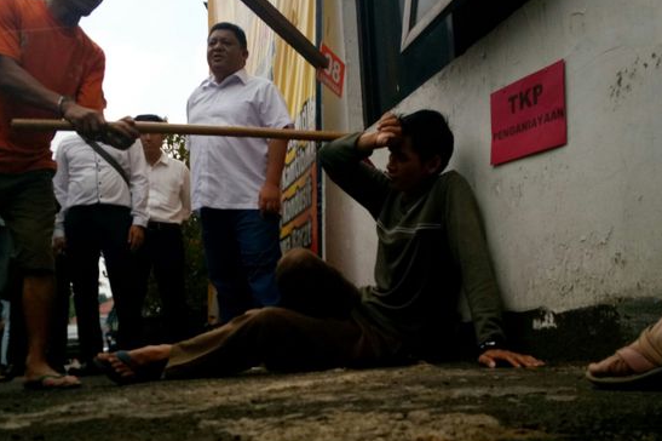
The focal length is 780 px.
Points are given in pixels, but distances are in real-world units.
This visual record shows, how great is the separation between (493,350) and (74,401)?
121 cm

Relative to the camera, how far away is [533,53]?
2.47m

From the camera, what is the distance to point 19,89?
266 cm

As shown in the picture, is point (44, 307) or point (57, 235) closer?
point (44, 307)

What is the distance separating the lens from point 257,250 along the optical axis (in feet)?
12.5

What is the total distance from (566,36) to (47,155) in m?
1.88

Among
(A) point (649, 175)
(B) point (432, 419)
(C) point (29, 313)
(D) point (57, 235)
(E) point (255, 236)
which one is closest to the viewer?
(B) point (432, 419)

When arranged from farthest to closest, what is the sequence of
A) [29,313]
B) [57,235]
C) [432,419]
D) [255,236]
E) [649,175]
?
[57,235]
[255,236]
[29,313]
[649,175]
[432,419]

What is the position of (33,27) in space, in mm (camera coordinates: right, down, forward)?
(-1073, -695, 2794)

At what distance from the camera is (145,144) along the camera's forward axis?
5.37 m

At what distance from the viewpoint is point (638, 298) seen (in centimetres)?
203

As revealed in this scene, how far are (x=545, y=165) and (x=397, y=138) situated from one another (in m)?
0.57

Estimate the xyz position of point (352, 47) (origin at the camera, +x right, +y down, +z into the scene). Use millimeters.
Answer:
(113, -902, 4093)

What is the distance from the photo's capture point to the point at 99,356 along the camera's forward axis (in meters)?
2.55

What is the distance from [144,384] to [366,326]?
77 cm

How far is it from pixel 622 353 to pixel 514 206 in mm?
1040

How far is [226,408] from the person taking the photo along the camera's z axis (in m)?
1.61

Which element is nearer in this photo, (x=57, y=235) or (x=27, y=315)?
(x=27, y=315)

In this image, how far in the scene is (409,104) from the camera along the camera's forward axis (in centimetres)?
343

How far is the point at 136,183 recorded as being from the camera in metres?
4.41

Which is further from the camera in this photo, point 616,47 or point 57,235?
point 57,235

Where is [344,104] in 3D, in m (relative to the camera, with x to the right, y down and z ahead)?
(0.07, -0.61, 4.12)

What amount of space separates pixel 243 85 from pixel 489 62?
1.75 meters
